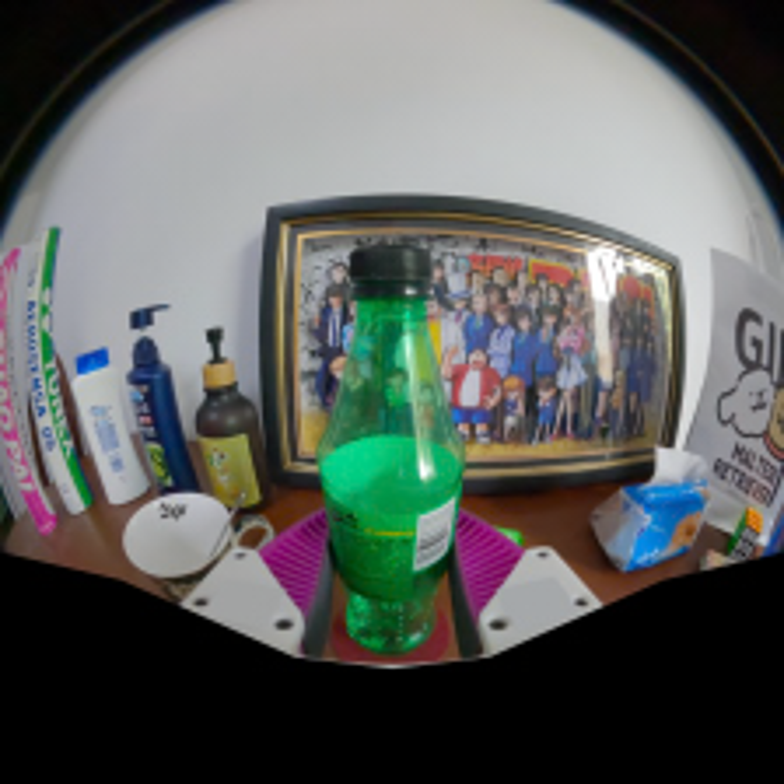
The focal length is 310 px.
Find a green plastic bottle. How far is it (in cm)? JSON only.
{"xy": [390, 456], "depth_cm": 9.0}
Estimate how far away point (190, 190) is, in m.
0.343
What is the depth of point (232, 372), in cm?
28.7
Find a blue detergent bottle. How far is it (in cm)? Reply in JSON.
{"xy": [152, 386], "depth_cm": 25.4}
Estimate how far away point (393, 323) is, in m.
0.091
